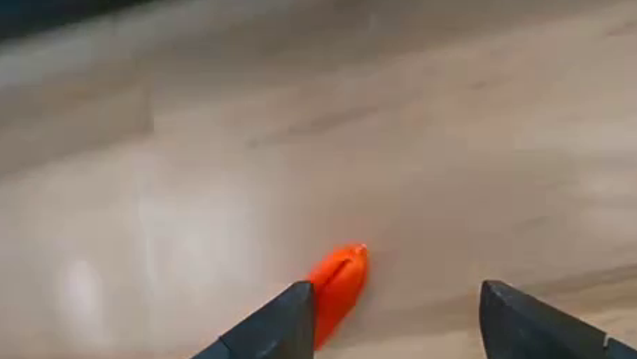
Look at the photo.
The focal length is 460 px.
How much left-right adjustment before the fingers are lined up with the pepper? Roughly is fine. left 2 cm
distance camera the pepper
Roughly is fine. approx. 12 cm
